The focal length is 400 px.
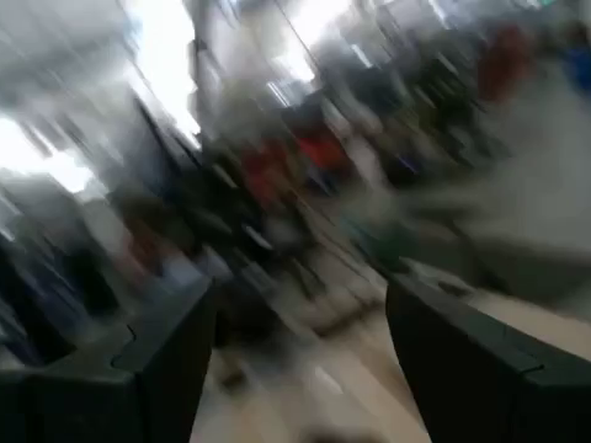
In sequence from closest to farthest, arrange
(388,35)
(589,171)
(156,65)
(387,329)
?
(387,329) → (589,171) → (156,65) → (388,35)

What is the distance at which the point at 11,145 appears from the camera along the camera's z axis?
2.577 meters

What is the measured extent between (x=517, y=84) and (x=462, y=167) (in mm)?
885

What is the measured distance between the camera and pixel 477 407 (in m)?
0.071

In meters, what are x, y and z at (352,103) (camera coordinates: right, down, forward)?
(0.456, -0.950, 3.296)

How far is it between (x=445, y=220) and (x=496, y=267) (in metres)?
0.767

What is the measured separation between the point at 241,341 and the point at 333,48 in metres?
2.961

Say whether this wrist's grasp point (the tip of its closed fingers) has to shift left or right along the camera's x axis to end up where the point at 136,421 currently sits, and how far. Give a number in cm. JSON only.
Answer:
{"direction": "left", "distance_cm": 2.4}

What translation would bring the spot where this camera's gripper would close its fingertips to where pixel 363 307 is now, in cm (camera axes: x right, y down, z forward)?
(14.2, 16.3, 75.7)

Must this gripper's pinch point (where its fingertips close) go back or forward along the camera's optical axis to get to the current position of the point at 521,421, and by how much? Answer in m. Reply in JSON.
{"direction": "back", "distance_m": 0.048}

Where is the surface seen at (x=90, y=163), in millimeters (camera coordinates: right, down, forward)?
(-1451, -415, 2723)

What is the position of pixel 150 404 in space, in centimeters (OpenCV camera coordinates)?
(-2.2, 2.8, 6.0)

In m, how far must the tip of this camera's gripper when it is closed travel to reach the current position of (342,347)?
0.703

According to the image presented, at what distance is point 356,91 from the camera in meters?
3.313

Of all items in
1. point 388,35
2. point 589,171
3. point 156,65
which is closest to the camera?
point 589,171

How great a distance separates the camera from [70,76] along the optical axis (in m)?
2.709

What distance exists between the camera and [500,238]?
2.199 meters

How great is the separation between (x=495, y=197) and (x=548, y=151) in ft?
2.280

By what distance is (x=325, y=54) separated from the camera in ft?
10.644

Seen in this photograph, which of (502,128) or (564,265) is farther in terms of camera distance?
(502,128)

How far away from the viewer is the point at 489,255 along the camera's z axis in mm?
2090

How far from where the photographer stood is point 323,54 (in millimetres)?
3241

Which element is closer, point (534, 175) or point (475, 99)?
point (534, 175)

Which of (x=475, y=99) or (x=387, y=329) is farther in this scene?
(x=475, y=99)

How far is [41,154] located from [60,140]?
161 millimetres

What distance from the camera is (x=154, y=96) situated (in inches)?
113.45

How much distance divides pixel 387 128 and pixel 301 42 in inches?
38.55
